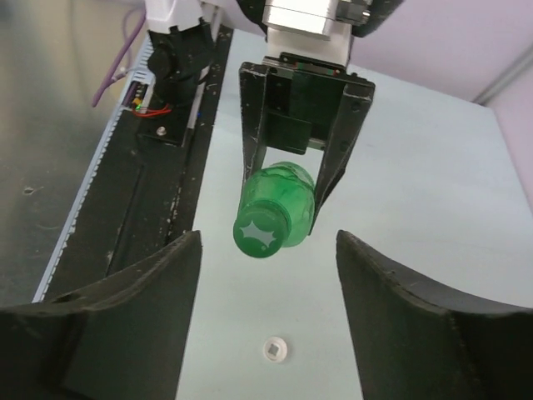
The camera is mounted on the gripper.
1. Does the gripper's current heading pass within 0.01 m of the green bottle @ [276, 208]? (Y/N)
N
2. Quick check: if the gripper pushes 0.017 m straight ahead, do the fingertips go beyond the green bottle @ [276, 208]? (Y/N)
N
